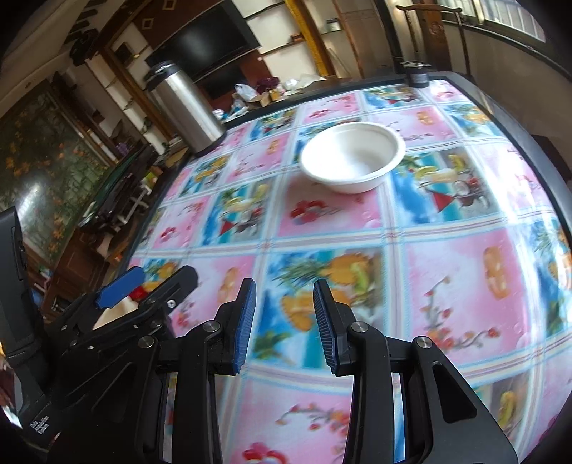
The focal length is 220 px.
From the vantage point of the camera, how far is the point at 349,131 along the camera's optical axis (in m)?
0.28

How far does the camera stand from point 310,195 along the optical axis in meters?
0.29

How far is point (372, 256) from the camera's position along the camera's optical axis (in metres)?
0.20

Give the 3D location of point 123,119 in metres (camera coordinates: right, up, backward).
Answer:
(-2.374, 1.702, -2.296)

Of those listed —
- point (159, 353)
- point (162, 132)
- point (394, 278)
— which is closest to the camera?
point (159, 353)

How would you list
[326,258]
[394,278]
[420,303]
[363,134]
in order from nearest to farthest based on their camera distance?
1. [420,303]
2. [394,278]
3. [326,258]
4. [363,134]

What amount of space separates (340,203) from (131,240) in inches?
19.98

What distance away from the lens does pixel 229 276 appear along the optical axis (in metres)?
0.27

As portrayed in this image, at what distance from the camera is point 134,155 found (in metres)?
1.56

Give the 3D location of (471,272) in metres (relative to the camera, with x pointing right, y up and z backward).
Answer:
(0.171, -0.036, -0.145)

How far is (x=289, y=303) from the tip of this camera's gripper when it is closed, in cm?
9.0

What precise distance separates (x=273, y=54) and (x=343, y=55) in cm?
69.3

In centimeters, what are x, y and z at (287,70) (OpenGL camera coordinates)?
(4.1, 166.7, -179.8)

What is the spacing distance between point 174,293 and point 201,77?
2568mm

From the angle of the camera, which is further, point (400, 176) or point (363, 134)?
point (363, 134)

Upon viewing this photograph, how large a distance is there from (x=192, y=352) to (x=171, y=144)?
10.136 feet

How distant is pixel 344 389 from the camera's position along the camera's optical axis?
144 mm

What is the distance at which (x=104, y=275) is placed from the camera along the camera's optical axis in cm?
213.9

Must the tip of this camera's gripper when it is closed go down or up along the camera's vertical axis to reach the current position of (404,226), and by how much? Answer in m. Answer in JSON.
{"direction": "up", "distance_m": 0.044}

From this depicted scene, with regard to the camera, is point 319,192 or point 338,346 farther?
point 319,192

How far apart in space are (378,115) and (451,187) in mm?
217

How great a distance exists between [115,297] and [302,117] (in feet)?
1.56

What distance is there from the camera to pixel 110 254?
4.224 ft

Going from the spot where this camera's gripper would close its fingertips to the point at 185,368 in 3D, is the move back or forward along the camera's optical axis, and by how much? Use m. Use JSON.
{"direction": "back", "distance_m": 0.074}

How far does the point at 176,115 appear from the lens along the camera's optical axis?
47.7cm

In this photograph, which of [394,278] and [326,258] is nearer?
[394,278]

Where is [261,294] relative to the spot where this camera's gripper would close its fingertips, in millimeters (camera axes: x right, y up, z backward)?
(-25, -30, -104)
